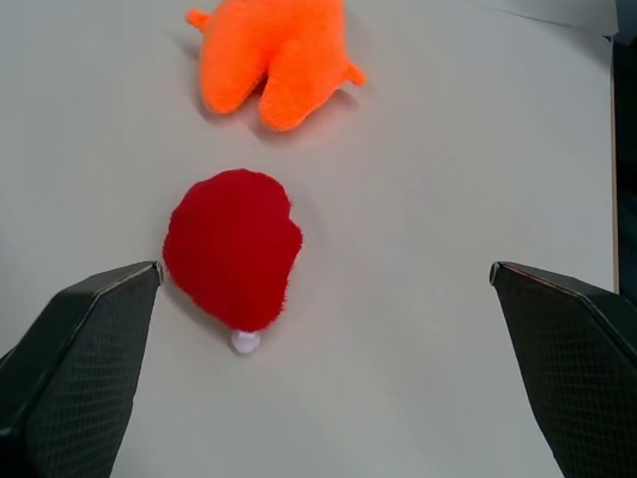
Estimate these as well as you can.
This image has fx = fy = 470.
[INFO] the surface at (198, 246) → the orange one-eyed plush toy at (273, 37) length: 135 mm
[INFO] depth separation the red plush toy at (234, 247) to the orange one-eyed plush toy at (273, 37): 58 mm
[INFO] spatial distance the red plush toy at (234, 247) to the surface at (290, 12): 144 mm
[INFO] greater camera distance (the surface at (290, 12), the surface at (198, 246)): the surface at (290, 12)
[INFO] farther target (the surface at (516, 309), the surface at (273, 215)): the surface at (273, 215)
